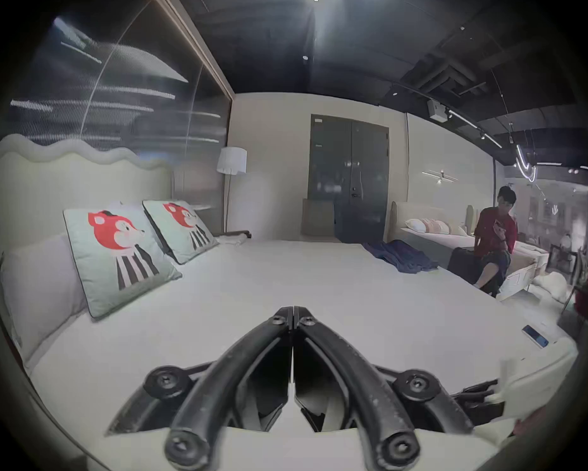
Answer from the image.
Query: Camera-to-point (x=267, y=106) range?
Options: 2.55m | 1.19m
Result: 2.55m
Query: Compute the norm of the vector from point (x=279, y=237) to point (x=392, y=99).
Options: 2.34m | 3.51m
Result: 3.51m
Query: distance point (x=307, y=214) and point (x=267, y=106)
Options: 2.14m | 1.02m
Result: 2.14m
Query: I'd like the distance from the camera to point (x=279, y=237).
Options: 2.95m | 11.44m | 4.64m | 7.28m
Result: 2.95m
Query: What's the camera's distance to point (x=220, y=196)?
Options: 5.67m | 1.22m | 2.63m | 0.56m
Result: 2.63m
